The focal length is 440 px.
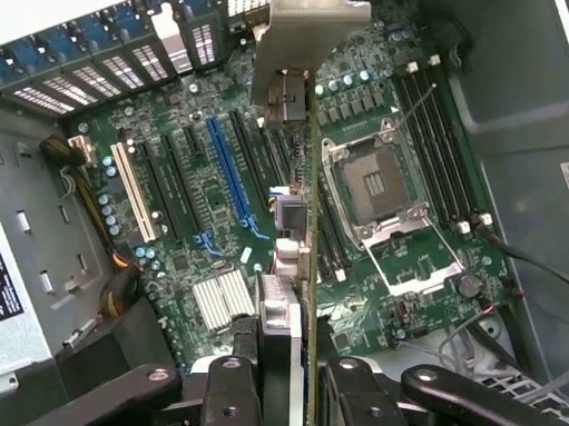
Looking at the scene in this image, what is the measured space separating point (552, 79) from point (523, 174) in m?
0.084

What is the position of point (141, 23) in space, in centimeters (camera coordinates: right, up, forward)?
(-8.7, 11.5, 25.7)

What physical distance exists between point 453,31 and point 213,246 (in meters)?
0.267

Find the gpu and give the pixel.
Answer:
(308,263)

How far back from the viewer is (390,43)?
38.5 cm

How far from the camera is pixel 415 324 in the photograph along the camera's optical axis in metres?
0.403

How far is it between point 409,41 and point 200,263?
0.266 m

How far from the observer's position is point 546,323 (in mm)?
387

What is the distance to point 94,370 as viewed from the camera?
0.811 feet

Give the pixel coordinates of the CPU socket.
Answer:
(378, 181)

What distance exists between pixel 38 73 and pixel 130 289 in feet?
0.532

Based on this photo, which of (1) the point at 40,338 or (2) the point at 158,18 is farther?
(2) the point at 158,18

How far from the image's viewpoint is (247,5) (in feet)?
1.062

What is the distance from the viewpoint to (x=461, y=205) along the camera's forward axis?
1.300 ft

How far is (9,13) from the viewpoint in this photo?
21.1cm

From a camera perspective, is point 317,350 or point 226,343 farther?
point 226,343

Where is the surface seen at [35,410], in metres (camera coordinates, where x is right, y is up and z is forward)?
(-0.135, -0.107, 0.230)

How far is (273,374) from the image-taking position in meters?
0.122

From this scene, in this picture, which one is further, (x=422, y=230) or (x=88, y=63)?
(x=422, y=230)
